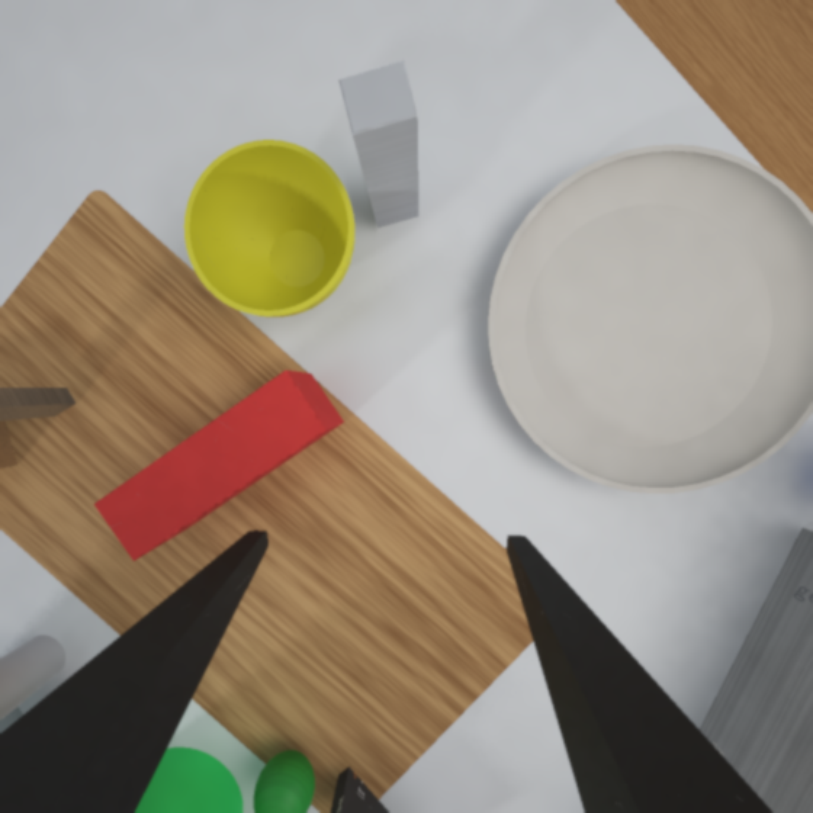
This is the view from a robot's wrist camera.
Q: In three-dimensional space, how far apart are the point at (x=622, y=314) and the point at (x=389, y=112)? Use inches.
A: 7 inches
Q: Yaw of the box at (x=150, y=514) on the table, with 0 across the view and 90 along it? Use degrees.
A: 34°
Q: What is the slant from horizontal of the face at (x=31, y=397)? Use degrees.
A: 90°
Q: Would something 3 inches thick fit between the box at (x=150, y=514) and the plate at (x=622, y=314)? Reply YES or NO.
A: YES
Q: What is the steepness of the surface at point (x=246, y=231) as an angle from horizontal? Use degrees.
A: 53°
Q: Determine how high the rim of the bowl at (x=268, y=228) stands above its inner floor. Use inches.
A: 2 inches
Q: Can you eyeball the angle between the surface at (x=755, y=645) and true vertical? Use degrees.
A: 0°
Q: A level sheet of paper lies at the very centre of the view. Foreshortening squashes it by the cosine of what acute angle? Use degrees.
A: 4°
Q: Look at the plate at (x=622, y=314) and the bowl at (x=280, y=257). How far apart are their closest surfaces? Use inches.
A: 3 inches
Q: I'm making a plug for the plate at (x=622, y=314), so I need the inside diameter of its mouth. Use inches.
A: 8 inches
